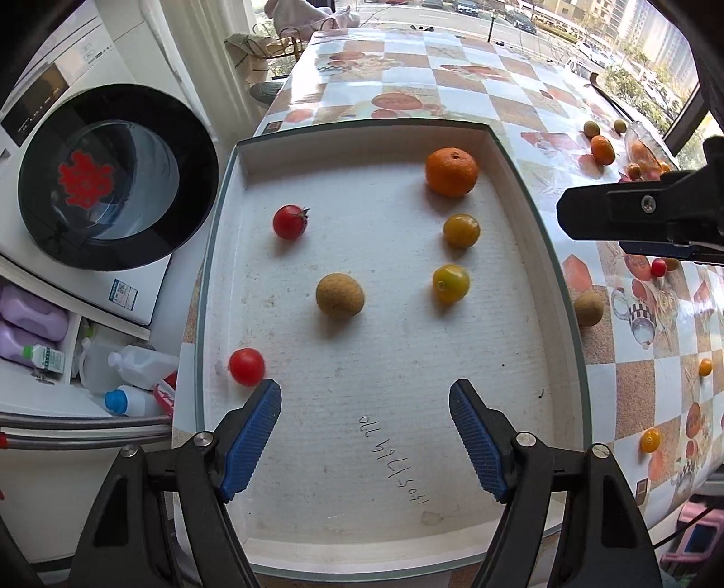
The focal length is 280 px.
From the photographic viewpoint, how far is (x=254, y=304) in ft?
0.554

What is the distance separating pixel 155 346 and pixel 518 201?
1006mm

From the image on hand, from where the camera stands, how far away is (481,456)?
2.98 inches

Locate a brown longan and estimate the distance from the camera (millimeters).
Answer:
(340, 294), 143 millimeters

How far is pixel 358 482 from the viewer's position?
0.134m

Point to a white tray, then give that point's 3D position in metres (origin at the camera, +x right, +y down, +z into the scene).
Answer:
[212, 271], at (-0.092, -0.023, 0.149)

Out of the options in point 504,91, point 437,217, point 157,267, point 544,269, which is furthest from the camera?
point 157,267

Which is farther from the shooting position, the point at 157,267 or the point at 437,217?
the point at 157,267

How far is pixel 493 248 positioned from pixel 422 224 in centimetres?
5.3

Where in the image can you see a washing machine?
[113, 180]

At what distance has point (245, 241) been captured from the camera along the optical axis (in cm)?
18.5

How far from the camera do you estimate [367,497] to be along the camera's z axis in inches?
5.15

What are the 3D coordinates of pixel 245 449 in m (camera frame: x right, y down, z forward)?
(-0.038, 0.044, 0.075)

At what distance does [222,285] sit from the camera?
0.163 meters

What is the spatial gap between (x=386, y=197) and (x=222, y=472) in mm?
188

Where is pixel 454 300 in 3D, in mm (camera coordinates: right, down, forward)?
(51, -5, 154)

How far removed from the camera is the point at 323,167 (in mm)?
202

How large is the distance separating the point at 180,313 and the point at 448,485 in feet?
2.972

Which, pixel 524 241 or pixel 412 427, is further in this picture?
pixel 524 241

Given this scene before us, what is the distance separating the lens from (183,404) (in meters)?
0.156
